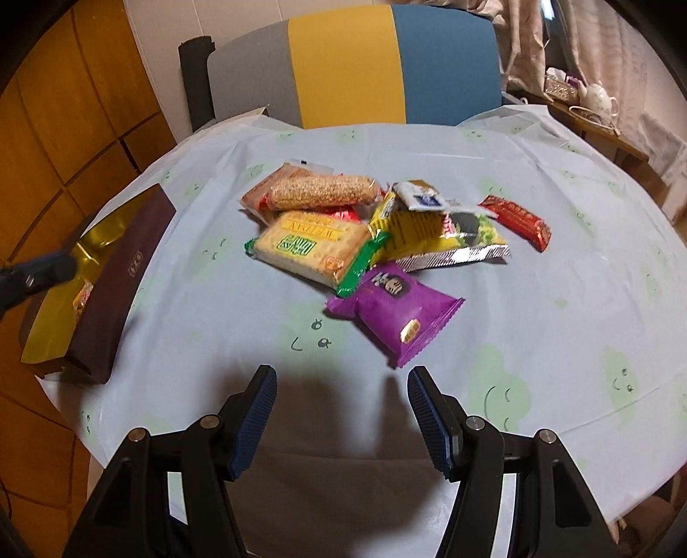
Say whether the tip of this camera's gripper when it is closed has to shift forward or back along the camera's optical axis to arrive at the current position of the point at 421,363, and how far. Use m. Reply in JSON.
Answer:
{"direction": "forward", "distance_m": 0.020}

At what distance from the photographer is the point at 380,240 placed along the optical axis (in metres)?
0.183

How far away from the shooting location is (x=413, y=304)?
0.141m

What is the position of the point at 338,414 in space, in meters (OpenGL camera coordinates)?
(-0.001, -0.064, -0.138)

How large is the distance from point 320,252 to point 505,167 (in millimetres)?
293

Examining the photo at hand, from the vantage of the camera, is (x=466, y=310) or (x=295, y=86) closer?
(x=466, y=310)

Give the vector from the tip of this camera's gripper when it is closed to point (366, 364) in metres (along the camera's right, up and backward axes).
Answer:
(0.014, -0.002, -0.024)

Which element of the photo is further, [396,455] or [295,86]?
[295,86]

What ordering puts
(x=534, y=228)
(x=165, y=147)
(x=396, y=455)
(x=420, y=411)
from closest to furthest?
(x=420, y=411)
(x=396, y=455)
(x=534, y=228)
(x=165, y=147)

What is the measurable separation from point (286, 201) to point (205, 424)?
0.184m

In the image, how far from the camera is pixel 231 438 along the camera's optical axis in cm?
6.6

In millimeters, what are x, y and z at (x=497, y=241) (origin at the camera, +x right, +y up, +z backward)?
(118, 44, -172)

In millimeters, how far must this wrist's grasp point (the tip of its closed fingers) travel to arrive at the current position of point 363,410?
29

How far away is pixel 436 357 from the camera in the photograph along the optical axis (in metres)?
0.150

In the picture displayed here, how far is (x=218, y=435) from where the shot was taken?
0.067 metres

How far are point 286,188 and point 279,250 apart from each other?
2.33 inches

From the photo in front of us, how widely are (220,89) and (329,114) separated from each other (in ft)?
1.573

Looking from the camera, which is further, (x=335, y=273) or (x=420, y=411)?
(x=335, y=273)

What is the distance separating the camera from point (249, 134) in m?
0.481

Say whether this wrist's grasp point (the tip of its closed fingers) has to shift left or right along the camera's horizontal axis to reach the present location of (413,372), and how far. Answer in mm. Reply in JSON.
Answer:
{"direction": "right", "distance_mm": 29}

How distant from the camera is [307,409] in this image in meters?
0.142

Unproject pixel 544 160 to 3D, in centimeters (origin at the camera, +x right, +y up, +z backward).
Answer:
(32.2, 22.0, -28.1)

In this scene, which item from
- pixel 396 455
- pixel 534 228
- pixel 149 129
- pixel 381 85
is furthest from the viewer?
pixel 149 129

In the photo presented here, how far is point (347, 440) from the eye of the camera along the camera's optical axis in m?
0.128

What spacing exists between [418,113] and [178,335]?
0.959 m

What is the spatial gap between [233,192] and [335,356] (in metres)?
0.265

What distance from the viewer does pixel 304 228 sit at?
0.197 meters
